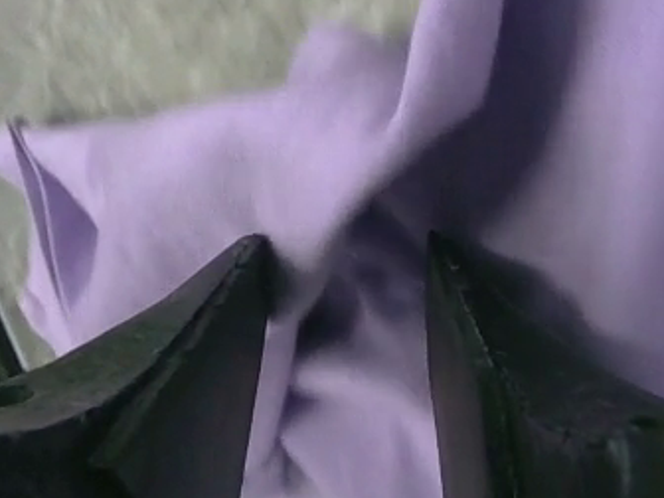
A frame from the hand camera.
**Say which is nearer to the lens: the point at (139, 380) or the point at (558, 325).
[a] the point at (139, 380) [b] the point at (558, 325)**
a

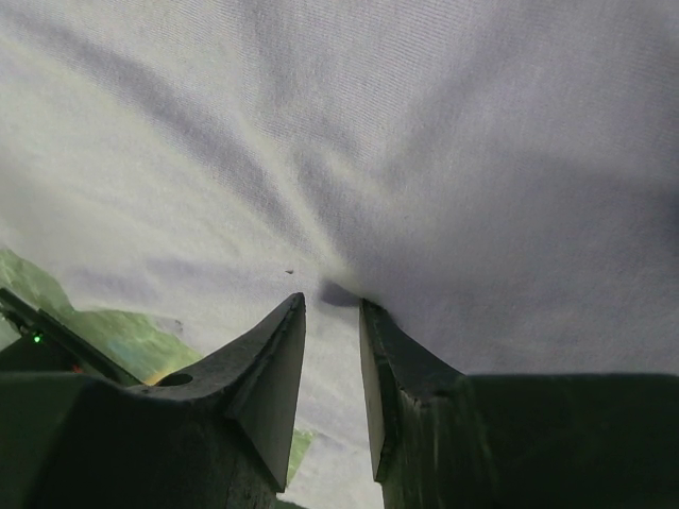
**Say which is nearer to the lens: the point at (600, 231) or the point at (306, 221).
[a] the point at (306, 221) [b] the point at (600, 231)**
b

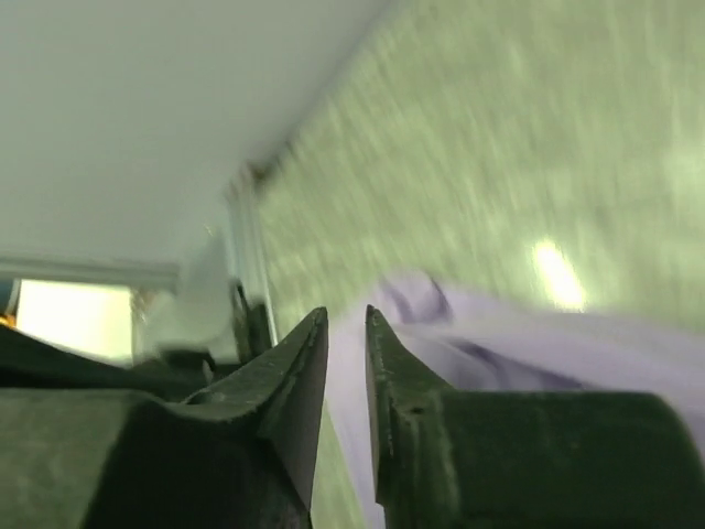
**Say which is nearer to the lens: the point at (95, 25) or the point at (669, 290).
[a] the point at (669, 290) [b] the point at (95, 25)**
a

